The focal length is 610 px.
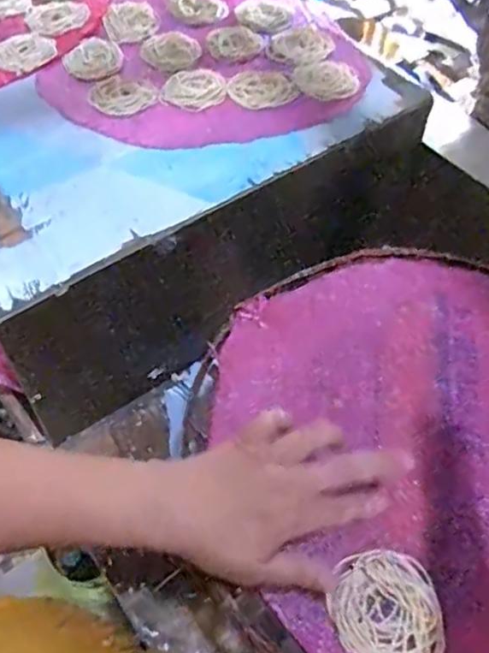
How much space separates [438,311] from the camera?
54.1 centimetres

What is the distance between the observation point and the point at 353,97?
66.7 cm

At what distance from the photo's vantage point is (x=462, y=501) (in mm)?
443

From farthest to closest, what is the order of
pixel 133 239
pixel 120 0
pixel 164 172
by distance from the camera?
1. pixel 120 0
2. pixel 164 172
3. pixel 133 239

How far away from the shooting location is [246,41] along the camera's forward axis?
2.383 feet

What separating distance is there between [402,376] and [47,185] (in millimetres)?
371

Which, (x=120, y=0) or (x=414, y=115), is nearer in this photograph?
(x=414, y=115)

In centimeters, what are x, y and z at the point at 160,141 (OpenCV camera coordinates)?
(-8.7, -19.0, 62.2)

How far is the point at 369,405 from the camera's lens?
0.490 metres

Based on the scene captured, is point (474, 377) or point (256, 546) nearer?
point (256, 546)

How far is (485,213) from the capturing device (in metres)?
0.660

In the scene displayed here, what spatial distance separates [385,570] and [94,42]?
2.106ft

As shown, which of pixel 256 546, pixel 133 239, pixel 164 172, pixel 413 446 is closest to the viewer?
pixel 256 546

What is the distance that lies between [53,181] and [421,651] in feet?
1.616

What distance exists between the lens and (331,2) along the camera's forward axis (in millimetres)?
1082

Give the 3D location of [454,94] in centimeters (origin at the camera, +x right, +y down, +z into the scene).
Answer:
(32.4, -35.8, 93.9)

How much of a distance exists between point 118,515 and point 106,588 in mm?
269

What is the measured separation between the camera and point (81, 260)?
0.520 meters

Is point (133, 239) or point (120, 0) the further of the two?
point (120, 0)

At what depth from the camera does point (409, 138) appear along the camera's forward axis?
65.2cm

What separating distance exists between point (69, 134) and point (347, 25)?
25.58 inches

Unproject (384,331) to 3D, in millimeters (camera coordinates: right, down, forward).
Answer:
(121, 4, 529)

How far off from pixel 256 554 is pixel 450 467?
0.596 ft
